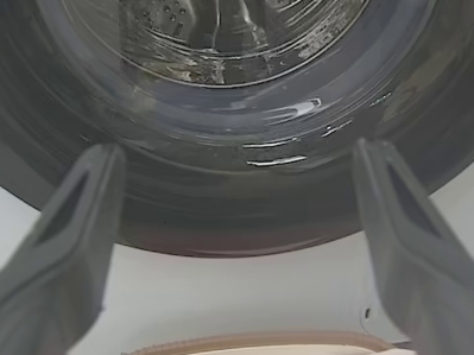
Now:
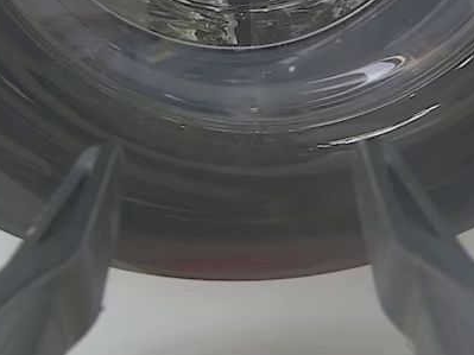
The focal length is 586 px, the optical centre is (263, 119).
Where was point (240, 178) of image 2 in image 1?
[221, 179]
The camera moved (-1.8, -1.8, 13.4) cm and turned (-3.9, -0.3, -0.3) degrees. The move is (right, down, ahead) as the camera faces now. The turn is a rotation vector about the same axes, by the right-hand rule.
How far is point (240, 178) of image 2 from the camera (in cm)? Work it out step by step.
Same point in image 1: (221, 179)
Lens distortion: small
With the camera's turn undone = (221, 179) rotated by (3.9, 0.3, 0.3) degrees = (224, 139)
Shift in y = 139 - 178 = -39 px
Pixels from centre = 139 - 119 = 20 px
Depth = (focal length · move down - pixels from centre · move ahead) / shift = (586 · (-1.8) - 20 · 13.4) / (-39) = (-1054.8 - 268) / (-39) = -1322.8 / (-39) = 33.9 cm
